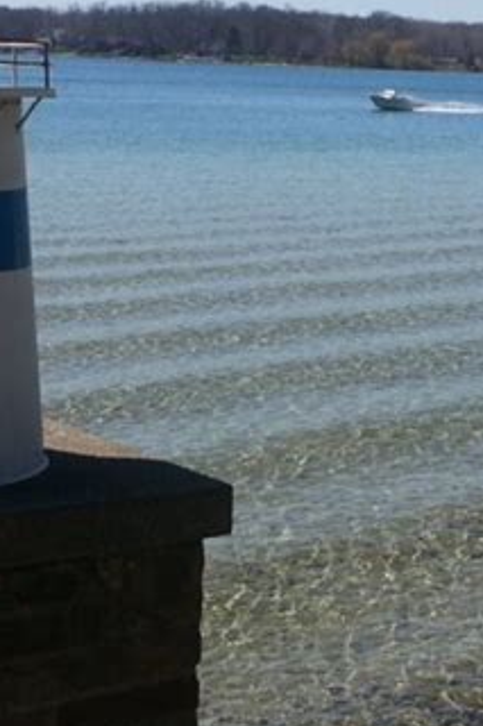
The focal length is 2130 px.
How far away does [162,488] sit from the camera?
271 inches

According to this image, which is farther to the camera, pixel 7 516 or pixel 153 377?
pixel 153 377

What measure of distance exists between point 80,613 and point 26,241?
1.26 m

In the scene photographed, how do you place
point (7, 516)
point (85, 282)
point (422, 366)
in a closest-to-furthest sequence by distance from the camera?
1. point (7, 516)
2. point (422, 366)
3. point (85, 282)

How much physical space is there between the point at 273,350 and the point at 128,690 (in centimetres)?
2317

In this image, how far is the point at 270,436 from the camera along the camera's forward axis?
23.4 m

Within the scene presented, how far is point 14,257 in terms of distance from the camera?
704 centimetres

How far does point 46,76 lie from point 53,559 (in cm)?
156

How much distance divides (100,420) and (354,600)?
7.77m

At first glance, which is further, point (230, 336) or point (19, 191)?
point (230, 336)

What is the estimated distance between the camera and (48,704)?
6732mm

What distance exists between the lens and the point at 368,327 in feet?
108

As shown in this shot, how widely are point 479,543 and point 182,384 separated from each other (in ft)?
27.5

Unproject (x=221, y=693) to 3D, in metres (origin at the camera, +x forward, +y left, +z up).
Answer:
(14.96, 0.15, -2.33)

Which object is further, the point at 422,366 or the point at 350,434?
the point at 422,366

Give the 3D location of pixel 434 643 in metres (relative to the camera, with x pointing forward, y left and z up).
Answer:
(16.08, -1.47, -2.13)

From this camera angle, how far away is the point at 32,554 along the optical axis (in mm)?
6607

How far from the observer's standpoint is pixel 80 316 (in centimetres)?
3257

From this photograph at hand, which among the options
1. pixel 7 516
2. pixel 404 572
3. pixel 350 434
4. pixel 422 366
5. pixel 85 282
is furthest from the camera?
pixel 85 282

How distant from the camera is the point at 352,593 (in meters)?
17.3

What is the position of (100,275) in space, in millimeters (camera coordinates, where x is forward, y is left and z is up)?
(38306, 2509, 1553)

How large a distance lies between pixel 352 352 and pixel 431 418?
16.6 feet

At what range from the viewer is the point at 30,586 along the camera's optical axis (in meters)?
6.65
